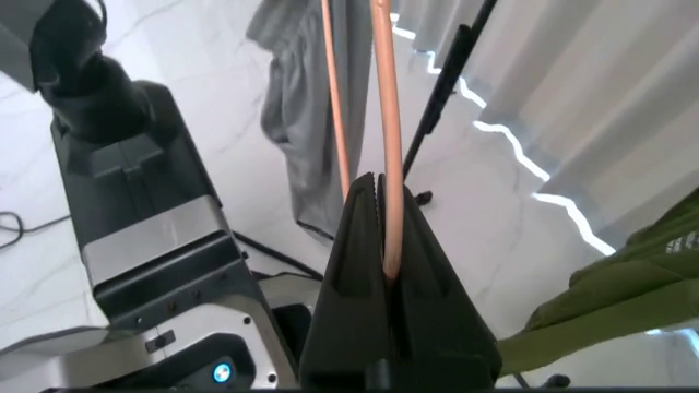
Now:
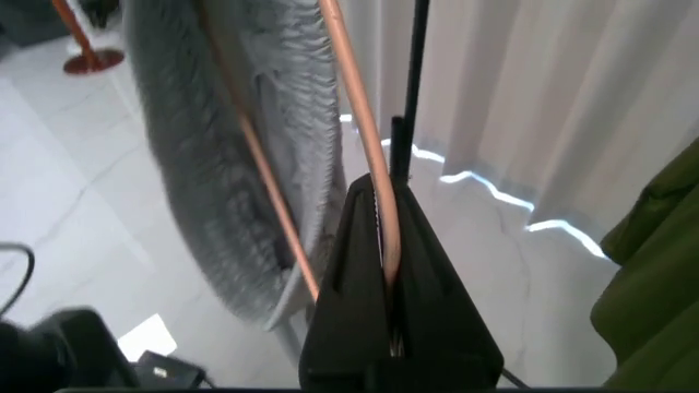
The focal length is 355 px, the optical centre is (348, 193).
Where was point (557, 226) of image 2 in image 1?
[562, 204]
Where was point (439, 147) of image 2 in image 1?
[486, 93]
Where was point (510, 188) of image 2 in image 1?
[535, 154]
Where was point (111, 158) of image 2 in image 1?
[170, 1]
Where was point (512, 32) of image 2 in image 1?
out of view
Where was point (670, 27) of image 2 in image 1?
out of view
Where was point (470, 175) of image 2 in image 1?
[502, 130]
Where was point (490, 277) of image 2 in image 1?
[484, 224]
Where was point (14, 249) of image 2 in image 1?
hidden
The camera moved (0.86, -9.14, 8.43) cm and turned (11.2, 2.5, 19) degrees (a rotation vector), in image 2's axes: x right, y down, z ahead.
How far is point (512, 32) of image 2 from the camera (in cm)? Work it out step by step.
Same point in image 1: out of view, so can't triangulate
Depth ≈ 112.8 cm
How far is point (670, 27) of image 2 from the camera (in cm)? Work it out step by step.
Same point in image 1: out of view, so can't triangulate
Depth ≈ 85.6 cm
